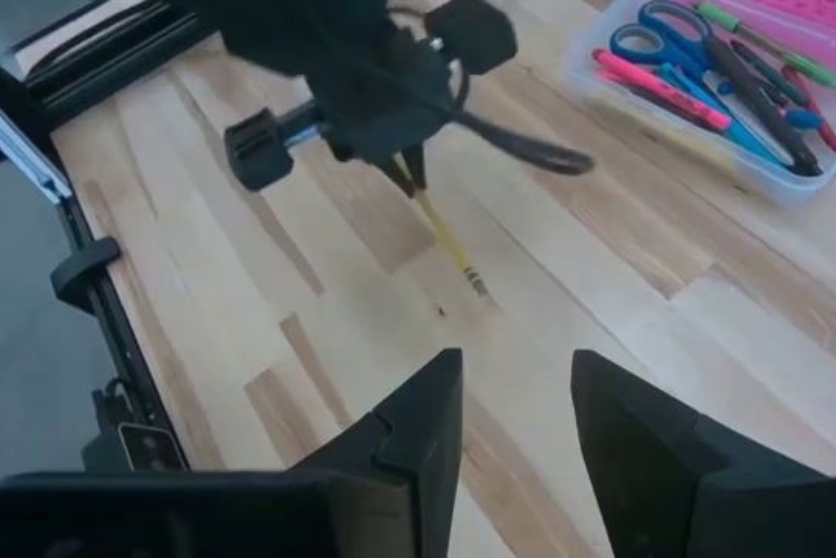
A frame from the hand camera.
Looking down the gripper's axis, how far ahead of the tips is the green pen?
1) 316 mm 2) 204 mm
1
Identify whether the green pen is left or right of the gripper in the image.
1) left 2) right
2
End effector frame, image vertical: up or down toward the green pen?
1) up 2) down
1
